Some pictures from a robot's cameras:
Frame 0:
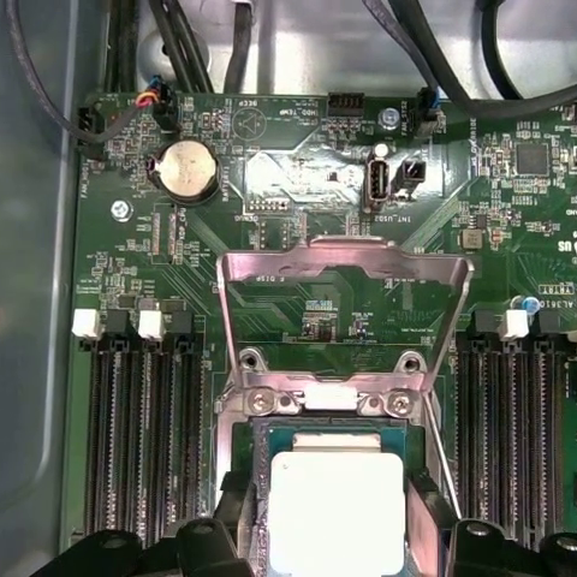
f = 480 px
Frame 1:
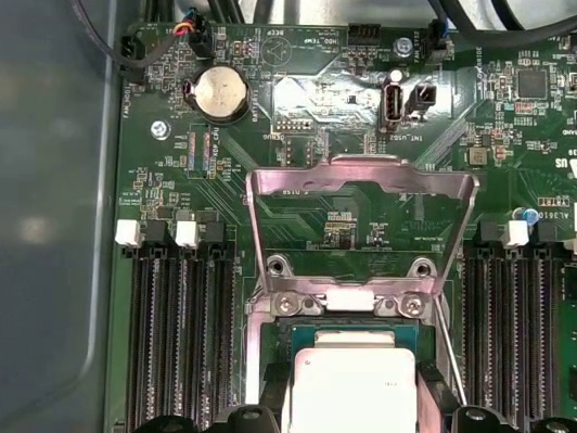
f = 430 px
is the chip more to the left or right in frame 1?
right
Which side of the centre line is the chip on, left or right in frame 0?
right
